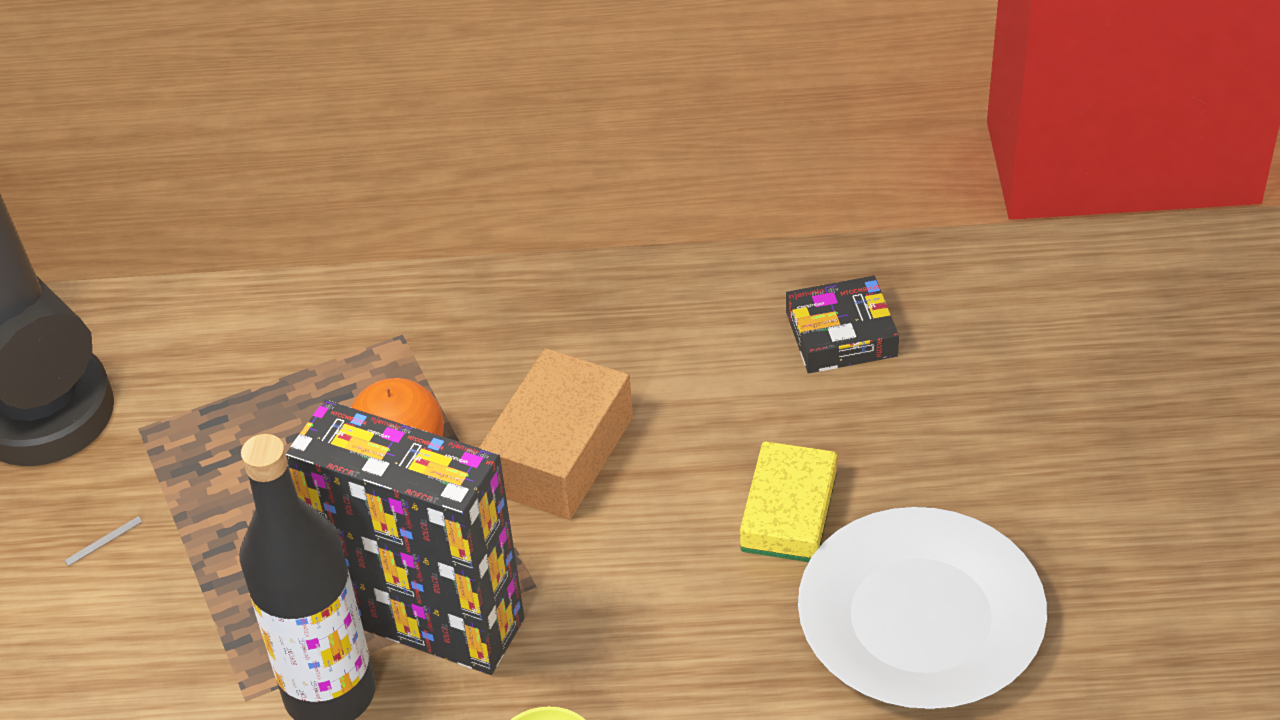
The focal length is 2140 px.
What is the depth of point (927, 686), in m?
1.693
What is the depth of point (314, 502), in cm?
165.5
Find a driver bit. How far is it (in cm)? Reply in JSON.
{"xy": [103, 541], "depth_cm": 184.1}
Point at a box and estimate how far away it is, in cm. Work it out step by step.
Pixel: (560, 431)
Edge pixels: (509, 401), (606, 460)
Apparent size = sqrt((606 - 509)^2 + (460 - 401)^2) = 114 px
Real size ≈ 9.8 cm
Distance = focal length * real size / apparent size = 2140 * 9.8 / 114 = 184.0 cm
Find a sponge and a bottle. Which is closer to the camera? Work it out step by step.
Sponge: at (788, 501), depth ≈ 180.1 cm
Bottle: at (302, 595), depth ≈ 157.7 cm
Comparison: 157.7 < 180.1
Answer: bottle
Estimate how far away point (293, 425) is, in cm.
192.7
